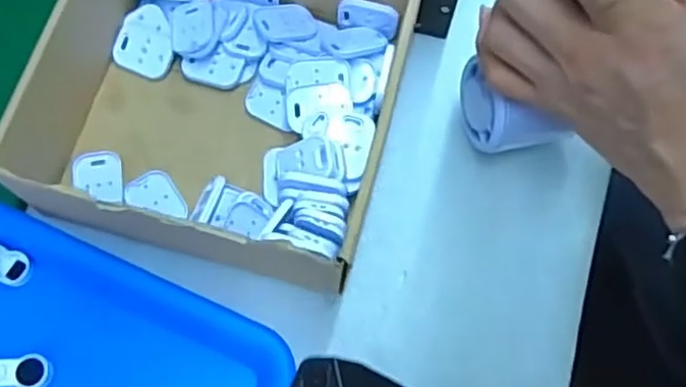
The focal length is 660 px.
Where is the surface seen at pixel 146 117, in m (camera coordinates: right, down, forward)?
(-0.127, -0.049, 0.420)

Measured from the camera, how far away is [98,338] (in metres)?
0.365

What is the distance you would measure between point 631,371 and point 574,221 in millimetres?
402

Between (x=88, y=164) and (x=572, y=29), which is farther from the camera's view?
(x=88, y=164)

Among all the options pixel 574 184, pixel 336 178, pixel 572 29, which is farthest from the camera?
pixel 574 184

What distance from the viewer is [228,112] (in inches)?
16.65

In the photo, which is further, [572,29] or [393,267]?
[393,267]

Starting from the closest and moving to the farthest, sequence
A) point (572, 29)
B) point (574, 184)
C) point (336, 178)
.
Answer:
point (572, 29)
point (336, 178)
point (574, 184)

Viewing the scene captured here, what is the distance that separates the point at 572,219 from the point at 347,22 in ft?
0.614

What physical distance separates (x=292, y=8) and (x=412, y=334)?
0.224 m

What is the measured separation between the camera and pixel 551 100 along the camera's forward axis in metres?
0.344

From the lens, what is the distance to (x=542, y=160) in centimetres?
41.7

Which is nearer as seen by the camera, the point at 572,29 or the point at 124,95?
the point at 572,29

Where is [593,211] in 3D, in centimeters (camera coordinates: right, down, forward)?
(15.1, 1.1, 40.9)

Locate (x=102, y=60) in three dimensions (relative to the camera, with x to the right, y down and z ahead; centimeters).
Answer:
(-15.6, -8.6, 42.3)

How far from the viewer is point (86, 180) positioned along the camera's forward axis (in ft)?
1.297

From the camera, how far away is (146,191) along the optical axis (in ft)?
1.309

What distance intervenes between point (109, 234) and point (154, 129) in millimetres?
74

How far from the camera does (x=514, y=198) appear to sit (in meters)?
0.405

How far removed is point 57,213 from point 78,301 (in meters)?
0.056

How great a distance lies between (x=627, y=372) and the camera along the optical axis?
724mm

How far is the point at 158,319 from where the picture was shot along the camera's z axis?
36.3 cm

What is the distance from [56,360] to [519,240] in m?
0.274
